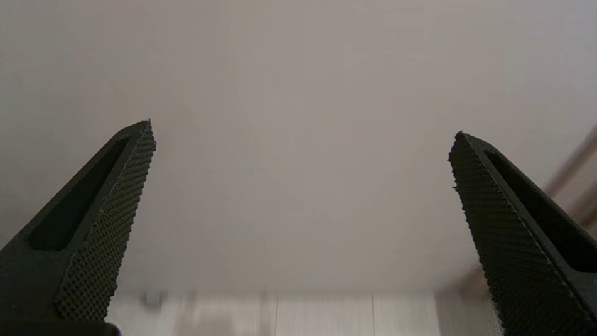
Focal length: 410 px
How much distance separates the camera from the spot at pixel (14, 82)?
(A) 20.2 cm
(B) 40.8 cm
(B) 40.8 cm

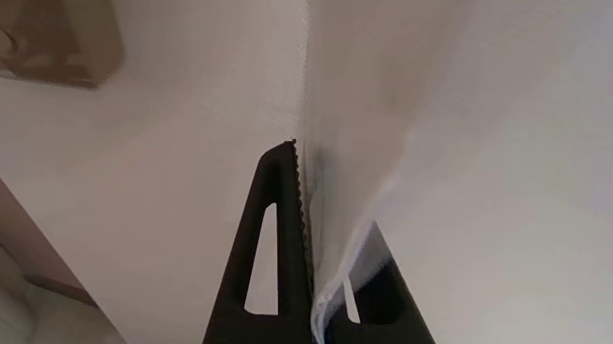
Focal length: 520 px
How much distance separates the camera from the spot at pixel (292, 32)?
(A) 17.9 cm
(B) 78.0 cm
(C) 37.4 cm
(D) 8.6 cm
(A) 17.9 cm

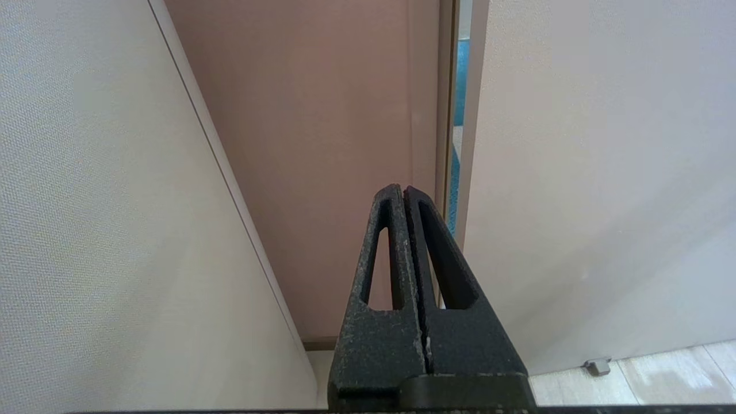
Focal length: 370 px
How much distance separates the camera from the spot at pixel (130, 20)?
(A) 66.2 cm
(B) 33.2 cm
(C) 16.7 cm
(B) 33.2 cm

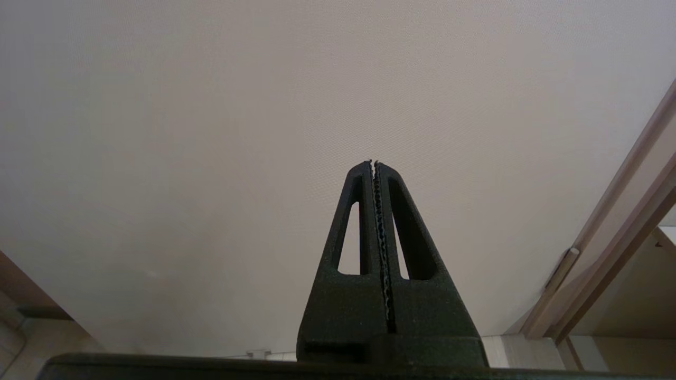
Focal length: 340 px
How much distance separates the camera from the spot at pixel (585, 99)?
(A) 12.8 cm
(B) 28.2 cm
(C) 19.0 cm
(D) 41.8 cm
(D) 41.8 cm

